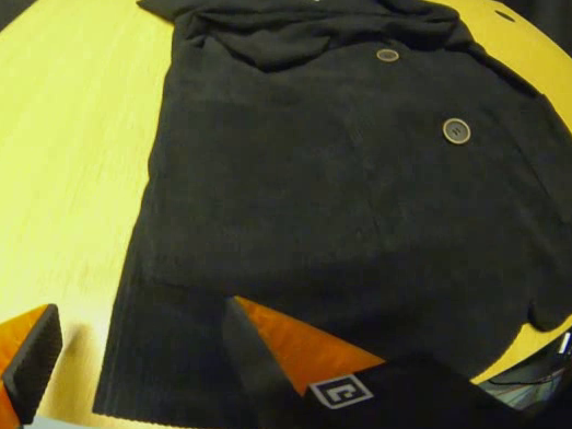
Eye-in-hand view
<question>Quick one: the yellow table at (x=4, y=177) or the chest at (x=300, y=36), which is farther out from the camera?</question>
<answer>Depth comparison of the chest at (x=300, y=36) and the yellow table at (x=4, y=177): the farther is the chest.</answer>
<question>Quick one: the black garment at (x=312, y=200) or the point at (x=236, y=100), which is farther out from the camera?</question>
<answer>Depth comparison of the point at (x=236, y=100) and the black garment at (x=312, y=200): the farther is the point at (x=236, y=100).</answer>
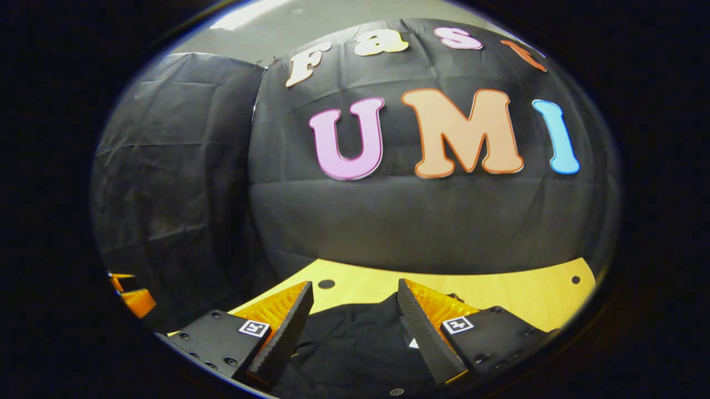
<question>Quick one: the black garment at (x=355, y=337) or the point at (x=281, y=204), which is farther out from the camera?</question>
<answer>Depth comparison of the point at (x=281, y=204) and the black garment at (x=355, y=337): the farther is the point at (x=281, y=204).</answer>
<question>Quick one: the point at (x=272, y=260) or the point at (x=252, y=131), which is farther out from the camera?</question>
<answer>Depth comparison of the point at (x=252, y=131) and the point at (x=272, y=260): the farther is the point at (x=272, y=260).</answer>
